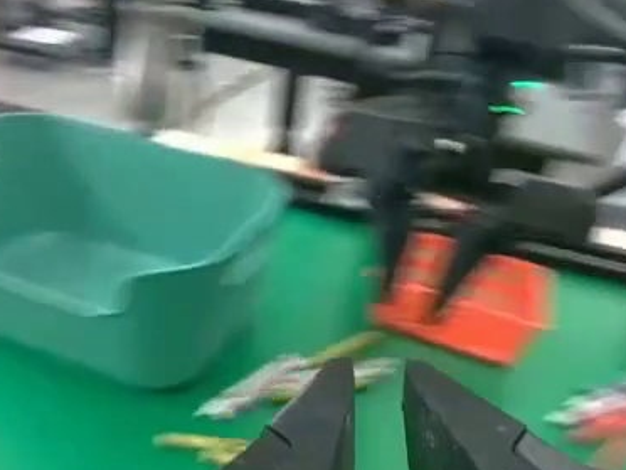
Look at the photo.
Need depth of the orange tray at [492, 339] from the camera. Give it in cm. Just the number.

47.4

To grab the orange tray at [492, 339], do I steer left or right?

right

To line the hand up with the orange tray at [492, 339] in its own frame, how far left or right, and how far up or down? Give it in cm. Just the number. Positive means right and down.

(12.8, 14.8)

